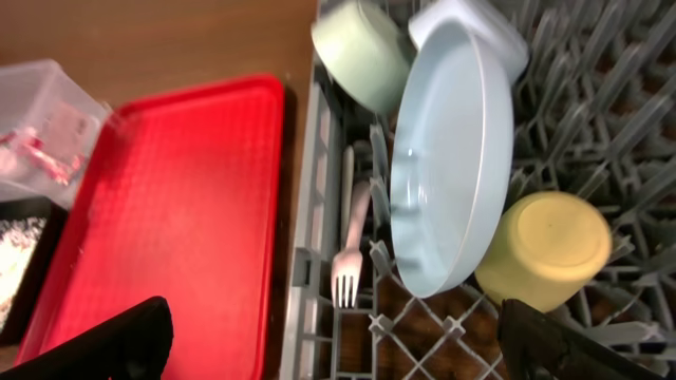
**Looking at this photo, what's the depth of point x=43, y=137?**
Point x=43, y=137 is at a depth of 0.434 metres.

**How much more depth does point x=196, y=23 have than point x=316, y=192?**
The range offset of point x=196, y=23 beyond point x=316, y=192 is 0.294 metres.

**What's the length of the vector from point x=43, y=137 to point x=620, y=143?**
In the real scene, point x=43, y=137 and point x=620, y=143 are separated by 0.637 metres, point to point.

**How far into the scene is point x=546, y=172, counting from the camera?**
The distance from the camera to point x=546, y=172 is 0.326 metres.

